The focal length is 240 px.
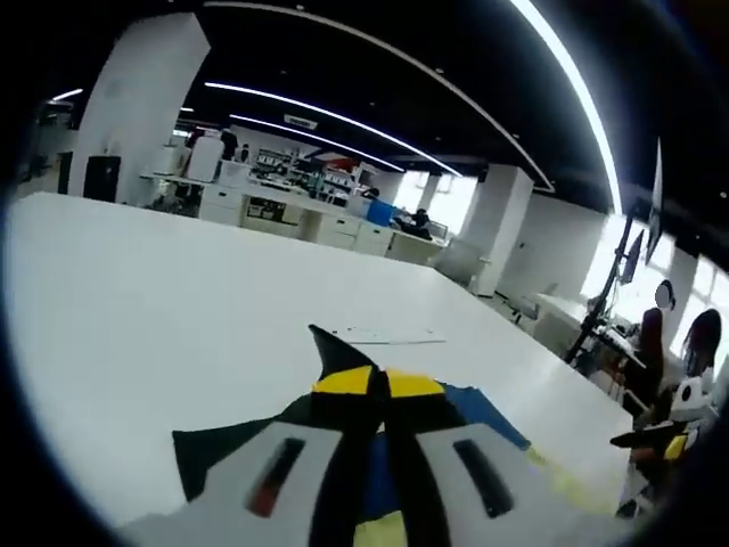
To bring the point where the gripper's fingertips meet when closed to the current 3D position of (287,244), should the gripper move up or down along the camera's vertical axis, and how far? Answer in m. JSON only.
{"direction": "up", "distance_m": 0.127}

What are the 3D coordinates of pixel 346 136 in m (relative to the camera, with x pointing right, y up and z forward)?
(-0.741, 3.361, 5.537)

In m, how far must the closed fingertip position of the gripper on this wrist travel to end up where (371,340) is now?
0.308

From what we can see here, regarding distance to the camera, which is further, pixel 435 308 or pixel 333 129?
pixel 333 129

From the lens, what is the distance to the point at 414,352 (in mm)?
425

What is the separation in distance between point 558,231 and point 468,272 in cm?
288.7

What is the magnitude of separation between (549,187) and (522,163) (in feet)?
2.991

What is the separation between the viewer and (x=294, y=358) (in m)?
0.306

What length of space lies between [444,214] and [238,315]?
5.786 metres

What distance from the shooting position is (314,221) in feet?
7.911

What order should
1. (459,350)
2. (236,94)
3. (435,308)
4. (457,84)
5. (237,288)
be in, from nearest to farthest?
(237,288) < (459,350) < (435,308) < (457,84) < (236,94)

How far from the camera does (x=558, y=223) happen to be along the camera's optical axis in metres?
3.797

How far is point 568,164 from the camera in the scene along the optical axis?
272.7 cm

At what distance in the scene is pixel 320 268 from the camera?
2.265 ft

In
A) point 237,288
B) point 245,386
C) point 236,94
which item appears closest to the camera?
point 245,386

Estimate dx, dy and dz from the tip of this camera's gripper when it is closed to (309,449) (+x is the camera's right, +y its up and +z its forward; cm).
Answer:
(-1.5, 0.1, -7.5)

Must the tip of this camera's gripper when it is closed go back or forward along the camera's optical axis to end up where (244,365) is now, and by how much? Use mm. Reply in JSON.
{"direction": "forward", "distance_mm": 128}

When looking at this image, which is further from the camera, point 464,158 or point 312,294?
point 464,158

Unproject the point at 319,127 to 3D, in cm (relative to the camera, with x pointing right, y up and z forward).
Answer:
(-143.1, 355.6, 528.6)

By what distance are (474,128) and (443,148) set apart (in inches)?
58.13

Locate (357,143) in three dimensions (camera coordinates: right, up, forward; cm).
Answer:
(-48.5, 324.1, 572.5)

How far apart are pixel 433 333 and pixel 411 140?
17.658 ft

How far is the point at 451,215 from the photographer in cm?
544.3

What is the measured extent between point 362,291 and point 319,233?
68.17 inches

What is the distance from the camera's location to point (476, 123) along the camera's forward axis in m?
3.136

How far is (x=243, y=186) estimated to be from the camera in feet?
6.179

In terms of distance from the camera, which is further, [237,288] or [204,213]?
[204,213]
